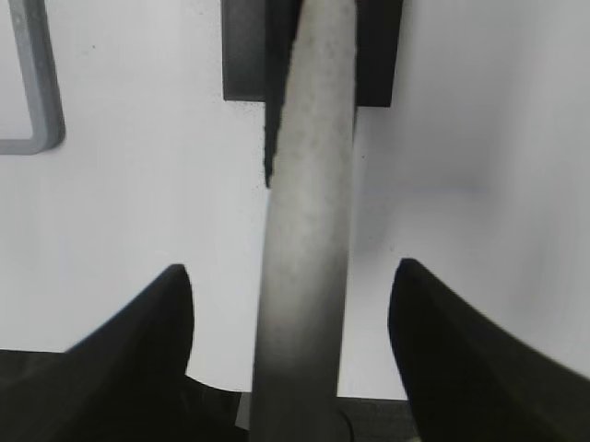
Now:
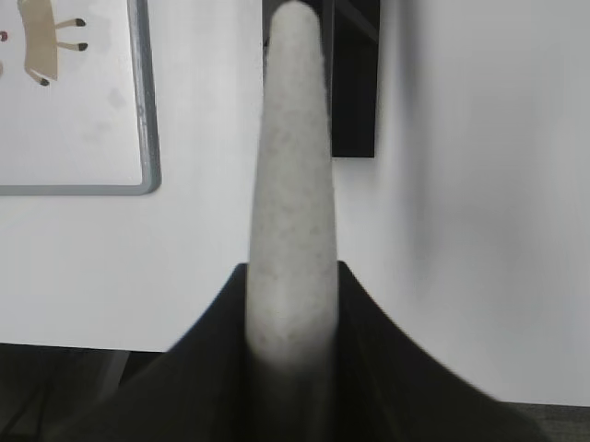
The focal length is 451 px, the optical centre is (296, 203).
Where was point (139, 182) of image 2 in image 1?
[29, 135]
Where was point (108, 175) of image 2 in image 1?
out of view
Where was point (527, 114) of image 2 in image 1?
out of view
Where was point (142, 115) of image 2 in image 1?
[22, 29]
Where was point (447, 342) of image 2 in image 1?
hidden
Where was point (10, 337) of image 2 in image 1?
out of view
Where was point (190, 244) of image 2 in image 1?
[117, 223]
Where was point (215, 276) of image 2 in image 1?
[155, 266]
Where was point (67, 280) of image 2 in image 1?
out of view
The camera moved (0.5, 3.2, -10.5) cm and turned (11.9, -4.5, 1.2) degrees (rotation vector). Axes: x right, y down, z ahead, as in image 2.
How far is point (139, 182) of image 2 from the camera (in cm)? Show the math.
In image 1: (29, 135)
Lens distortion: small
Corrected for the turn = (29, 135) rotated by (-11.9, 4.5, -1.2) degrees = (76, 235)
Parallax in x = 76 - 139 = -63 px
Pixels from centre = 76 - 296 = -220 px
Depth = (focal length · move right - pixels from centre · move ahead) / parallax = (451 · 0.5 - (-220) · (-10.5)) / (-63) = (225.5 - 2310) / (-63) = -2084.5 / (-63) = 33.1 cm
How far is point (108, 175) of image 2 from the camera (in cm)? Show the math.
In image 1: out of view, so can't triangulate
Depth by eye ≈ 33.9 cm
